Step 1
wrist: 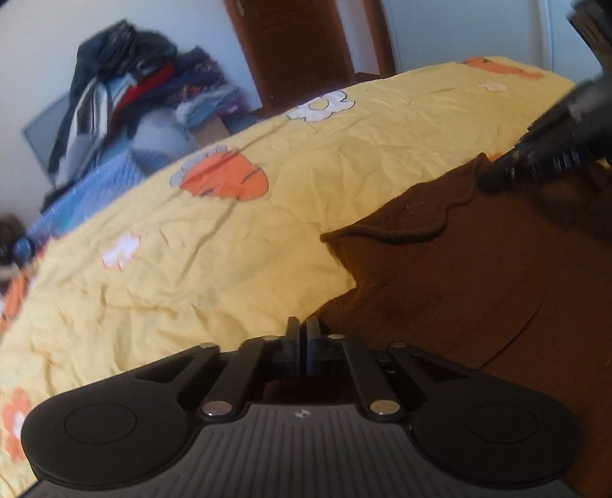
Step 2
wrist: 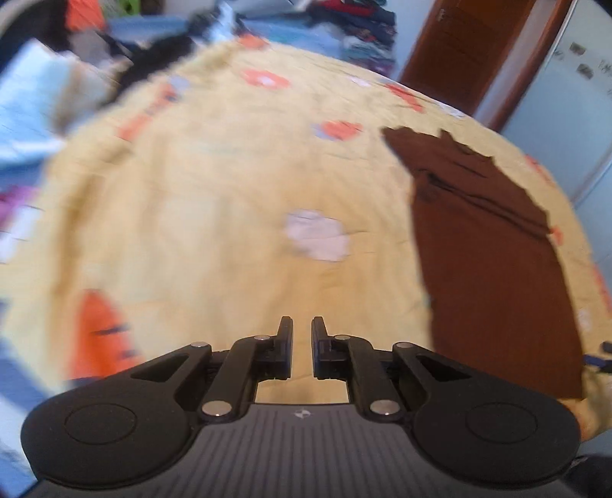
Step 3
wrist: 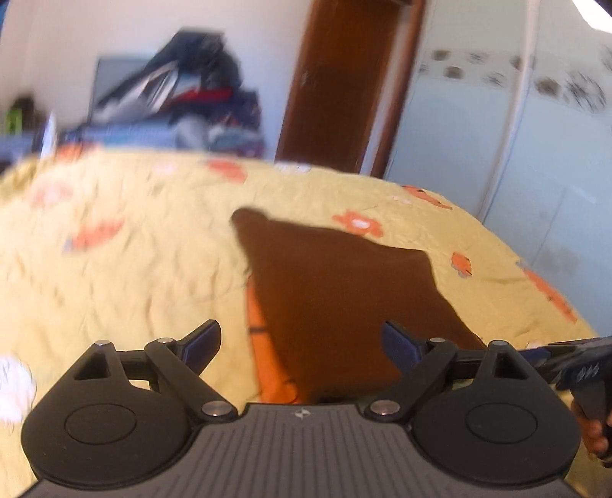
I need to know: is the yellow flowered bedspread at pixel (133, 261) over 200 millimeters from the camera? Yes
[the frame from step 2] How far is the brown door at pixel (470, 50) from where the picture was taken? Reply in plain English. Depth: 1769 millimeters.
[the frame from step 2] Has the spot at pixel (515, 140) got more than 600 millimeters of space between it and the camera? Yes
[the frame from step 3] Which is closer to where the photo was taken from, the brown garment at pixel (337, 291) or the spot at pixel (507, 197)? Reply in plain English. Looks like the brown garment at pixel (337, 291).
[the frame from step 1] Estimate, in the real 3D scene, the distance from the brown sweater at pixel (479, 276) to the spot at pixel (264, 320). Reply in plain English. Close to 133 millimeters.
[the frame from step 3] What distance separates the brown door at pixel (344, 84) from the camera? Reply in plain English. About 2337 millimeters.
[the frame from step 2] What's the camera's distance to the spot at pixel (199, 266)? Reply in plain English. It's about 234 millimeters away.
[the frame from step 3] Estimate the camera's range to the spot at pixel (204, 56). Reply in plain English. Somewhere near 1584 millimeters.
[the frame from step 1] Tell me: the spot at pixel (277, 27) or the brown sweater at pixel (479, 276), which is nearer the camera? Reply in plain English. The brown sweater at pixel (479, 276) is closest.
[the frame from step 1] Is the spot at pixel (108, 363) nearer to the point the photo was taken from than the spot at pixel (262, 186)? Yes
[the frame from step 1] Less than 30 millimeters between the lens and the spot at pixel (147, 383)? No
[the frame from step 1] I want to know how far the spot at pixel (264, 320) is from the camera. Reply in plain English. The camera is 171 millimeters from the spot at pixel (264, 320).
